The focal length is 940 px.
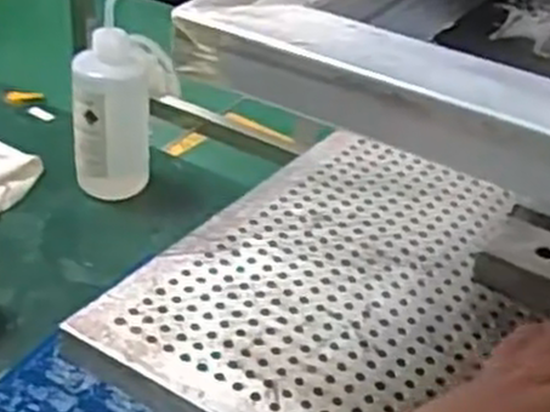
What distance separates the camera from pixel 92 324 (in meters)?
0.446

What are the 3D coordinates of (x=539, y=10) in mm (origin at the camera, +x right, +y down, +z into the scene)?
(98, -72, 351)

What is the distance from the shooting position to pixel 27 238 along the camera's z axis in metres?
0.878

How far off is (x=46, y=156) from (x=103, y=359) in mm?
601

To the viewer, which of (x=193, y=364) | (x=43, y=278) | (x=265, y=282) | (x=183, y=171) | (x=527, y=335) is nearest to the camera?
(x=527, y=335)

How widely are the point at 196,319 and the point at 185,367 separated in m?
0.037

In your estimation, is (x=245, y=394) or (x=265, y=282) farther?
(x=265, y=282)

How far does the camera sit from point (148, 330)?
44.7 centimetres

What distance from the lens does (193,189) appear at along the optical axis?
3.172ft

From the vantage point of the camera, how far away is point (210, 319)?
0.457 metres

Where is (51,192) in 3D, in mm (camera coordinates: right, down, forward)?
(-226, -14, 945)

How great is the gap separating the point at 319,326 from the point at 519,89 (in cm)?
23.2

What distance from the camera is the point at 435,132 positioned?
249mm

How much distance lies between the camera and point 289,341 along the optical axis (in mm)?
448

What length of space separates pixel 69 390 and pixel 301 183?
181 millimetres

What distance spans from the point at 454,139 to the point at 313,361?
21.1cm

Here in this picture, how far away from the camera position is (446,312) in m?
0.473

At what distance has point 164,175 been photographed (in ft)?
3.207

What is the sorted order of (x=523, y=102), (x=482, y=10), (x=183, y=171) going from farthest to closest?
(x=183, y=171)
(x=482, y=10)
(x=523, y=102)

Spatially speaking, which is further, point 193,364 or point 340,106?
point 193,364

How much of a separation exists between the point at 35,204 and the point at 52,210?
0.019 m

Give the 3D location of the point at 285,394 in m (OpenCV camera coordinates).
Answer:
(0.005, 0.084, 0.417)

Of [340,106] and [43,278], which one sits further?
[43,278]
